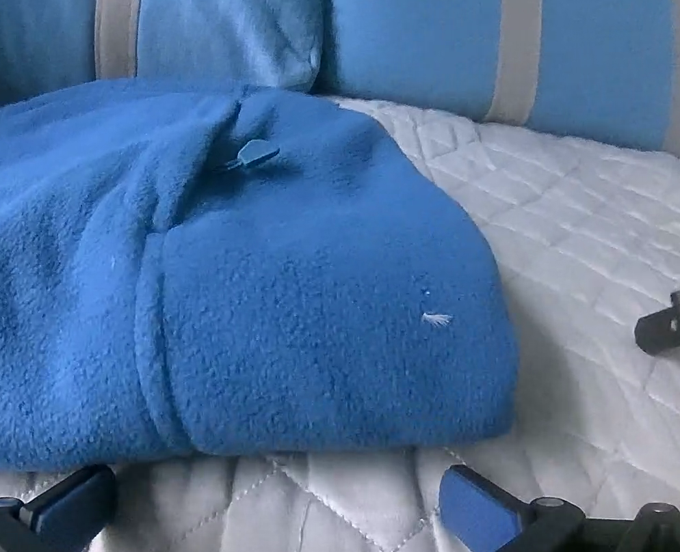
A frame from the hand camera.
How distant is point 333,436 from point 2,320? Measure in cm. A rough figure will do. Answer: Roughly 10 centimetres
Between point 393,356 and point 389,551, how far is it? Measure in cm. A rough figure will do. Answer: Roughly 6 centimetres
What is the distance between the camera and point 333,436? Measure in cm. A rough figure will do. Answer: Roughly 13 centimetres
Tell me how far into the scene point 674,387 sits, measured from the camera. Measure in cm. A rough figure will do. Answer: Roughly 19 centimetres
Checking: how far is point 393,356 from my camera right now? Measure in cm. A rough figure will do. Answer: Roughly 13 centimetres
Any idea how far point 351,443 is from point 498,366? Measure in cm. A rough figure will do. Answer: Roughly 5 centimetres
